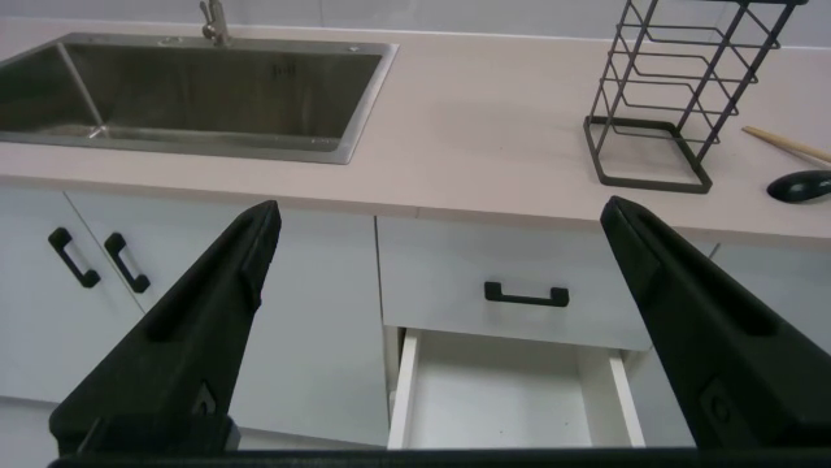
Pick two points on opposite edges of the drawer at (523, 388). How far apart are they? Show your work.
Actual size: about 32.2 cm
Edges: (397, 388), (629, 388)
Apparent size = 629 - 397 = 232 px
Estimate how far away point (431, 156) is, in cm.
51.4
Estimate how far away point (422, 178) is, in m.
0.479
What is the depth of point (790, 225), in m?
0.430
